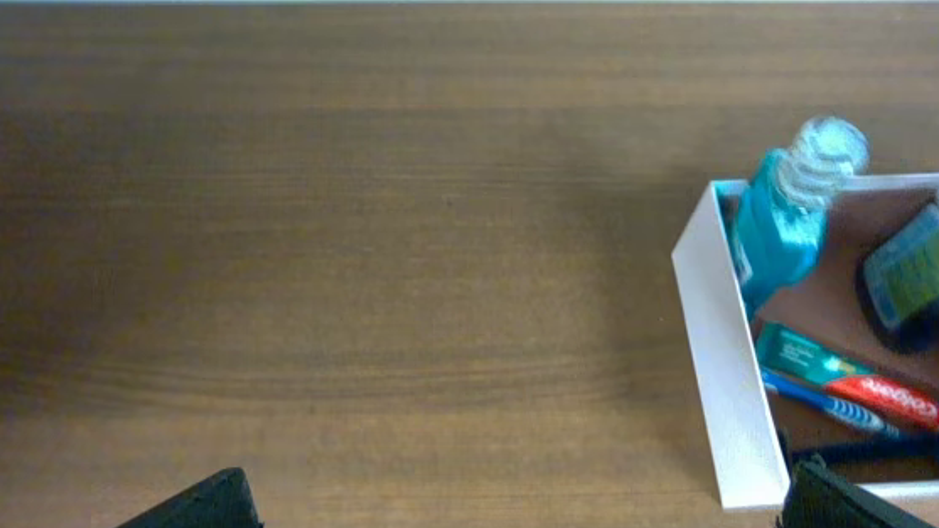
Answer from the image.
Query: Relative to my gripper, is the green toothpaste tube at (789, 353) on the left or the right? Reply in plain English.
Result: Right, that's it.
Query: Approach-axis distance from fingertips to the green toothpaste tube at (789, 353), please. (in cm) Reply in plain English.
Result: About 26.2 centimetres.
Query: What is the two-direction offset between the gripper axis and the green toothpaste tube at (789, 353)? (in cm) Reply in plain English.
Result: It's 18.9 centimetres to the right and 13.1 centimetres down.
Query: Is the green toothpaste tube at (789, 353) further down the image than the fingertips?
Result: No.
